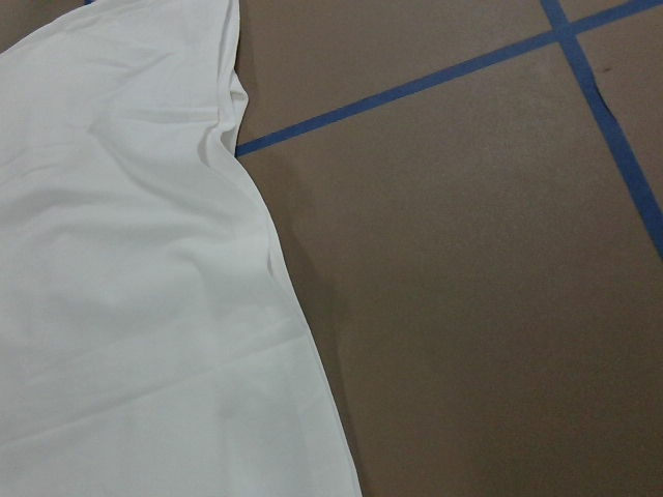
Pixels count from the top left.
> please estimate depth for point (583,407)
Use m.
0.224 m.
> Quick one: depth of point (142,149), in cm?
38.2 cm.
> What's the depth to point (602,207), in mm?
253 mm.
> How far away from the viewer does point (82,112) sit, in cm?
43.7 cm.
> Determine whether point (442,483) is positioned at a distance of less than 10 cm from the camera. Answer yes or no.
No.
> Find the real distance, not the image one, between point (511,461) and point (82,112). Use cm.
43.9 cm.
